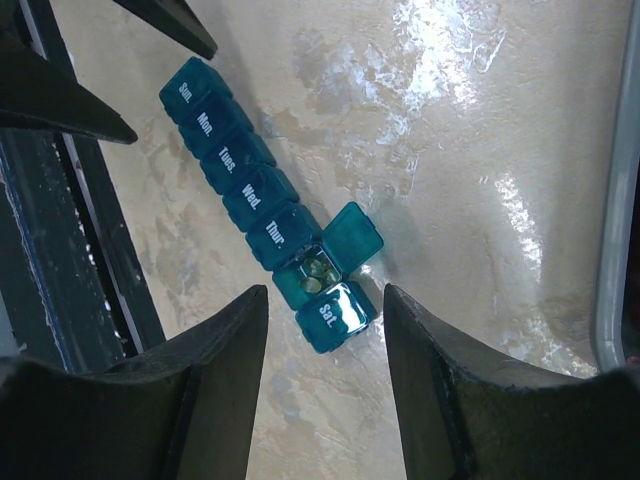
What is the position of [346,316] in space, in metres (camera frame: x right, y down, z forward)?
(0.010, 0.039, 0.220)

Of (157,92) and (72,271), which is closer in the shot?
(157,92)

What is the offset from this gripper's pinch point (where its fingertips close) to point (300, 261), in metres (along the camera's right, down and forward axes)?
(-0.015, -0.009, 0.085)

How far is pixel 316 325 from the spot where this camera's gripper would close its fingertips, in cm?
8.1

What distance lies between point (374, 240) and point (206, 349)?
0.400ft

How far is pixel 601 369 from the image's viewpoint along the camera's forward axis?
14.6 cm

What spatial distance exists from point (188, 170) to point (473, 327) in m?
0.217

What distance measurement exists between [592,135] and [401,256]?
4.54 inches

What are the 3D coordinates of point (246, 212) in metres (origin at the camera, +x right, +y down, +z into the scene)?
(-0.049, -0.020, 0.239)

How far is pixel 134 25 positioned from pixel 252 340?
29.0 cm

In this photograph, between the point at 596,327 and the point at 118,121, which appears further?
the point at 118,121

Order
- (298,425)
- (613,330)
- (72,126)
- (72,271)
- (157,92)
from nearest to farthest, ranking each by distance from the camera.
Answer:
(613,330) → (72,126) → (298,425) → (157,92) → (72,271)

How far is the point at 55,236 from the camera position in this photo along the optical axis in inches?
12.82

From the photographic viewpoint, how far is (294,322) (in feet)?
0.846

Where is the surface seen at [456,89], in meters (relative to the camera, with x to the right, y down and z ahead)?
(0.072, -0.087, 0.218)

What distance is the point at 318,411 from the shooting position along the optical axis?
25.4cm

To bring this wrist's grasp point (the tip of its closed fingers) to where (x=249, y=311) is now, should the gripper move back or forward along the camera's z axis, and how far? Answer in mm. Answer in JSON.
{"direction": "back", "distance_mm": 37}

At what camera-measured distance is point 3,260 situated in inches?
13.55

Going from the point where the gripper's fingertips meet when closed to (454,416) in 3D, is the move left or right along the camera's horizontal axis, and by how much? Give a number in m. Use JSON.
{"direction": "right", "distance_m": 0.023}

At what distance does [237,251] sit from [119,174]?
0.122 meters

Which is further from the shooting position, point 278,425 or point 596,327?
point 278,425

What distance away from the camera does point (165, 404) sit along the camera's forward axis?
5.5cm

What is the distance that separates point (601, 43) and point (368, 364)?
21.2cm

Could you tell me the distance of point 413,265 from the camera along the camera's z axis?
230 mm

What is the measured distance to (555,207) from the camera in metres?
0.203

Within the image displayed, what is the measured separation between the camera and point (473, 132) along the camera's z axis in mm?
216

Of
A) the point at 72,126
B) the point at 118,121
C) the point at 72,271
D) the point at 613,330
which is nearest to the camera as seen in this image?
the point at 613,330
